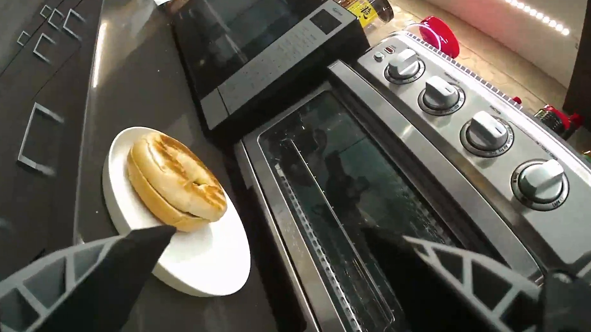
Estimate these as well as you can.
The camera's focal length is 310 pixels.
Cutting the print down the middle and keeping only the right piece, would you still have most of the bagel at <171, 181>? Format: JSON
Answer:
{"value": "no"}
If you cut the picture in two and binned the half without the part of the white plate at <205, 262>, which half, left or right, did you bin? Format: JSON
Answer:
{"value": "right"}
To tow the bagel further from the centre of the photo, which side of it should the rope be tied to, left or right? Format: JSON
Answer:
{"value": "left"}
